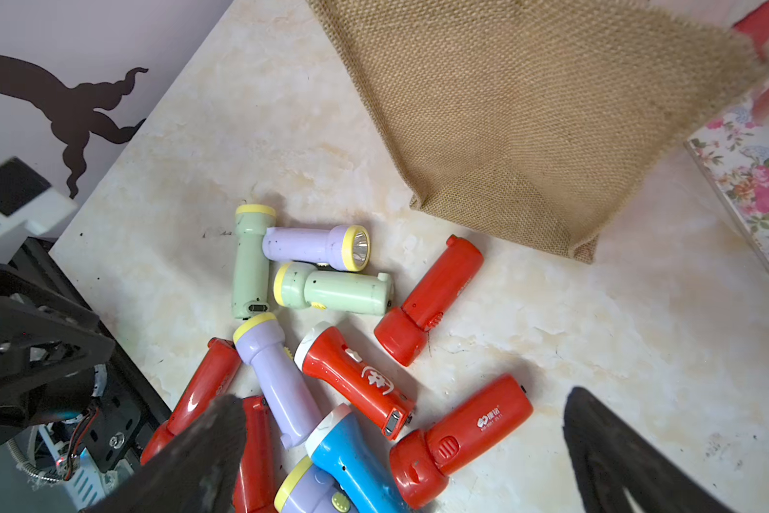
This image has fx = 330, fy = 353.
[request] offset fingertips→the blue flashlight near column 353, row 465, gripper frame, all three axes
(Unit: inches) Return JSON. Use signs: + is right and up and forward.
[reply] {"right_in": -1.7, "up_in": -8.1, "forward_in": 3.9}
